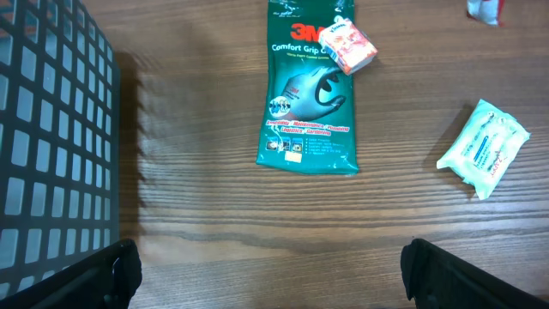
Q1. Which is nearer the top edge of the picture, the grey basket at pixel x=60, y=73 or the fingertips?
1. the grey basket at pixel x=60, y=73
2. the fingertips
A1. 1

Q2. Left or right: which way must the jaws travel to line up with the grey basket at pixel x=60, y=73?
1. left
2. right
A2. 1

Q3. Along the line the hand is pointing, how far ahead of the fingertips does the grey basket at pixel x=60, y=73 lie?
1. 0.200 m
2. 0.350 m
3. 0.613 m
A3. 1

